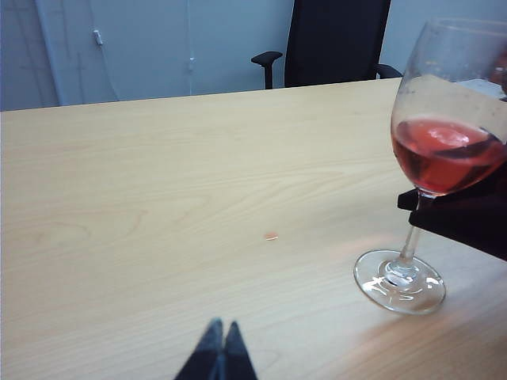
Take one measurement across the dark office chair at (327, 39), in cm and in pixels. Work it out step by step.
True size ≈ 46.9 cm
Opposite edges: (287, 43), (383, 35)
Apparent size = √((383 − 287)² + (43 − 35)²) = 96 px
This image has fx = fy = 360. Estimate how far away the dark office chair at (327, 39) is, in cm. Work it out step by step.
Distance = focal length × true size / apparent size = 360 × 46.9 / 96 = 175.9 cm
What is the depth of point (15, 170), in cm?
43.7
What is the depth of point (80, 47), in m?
1.617
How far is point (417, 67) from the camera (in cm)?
21.7
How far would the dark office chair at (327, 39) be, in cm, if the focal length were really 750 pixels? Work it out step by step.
Distance = focal length × true size / apparent size = 750 × 46.9 / 96 = 366.4 cm
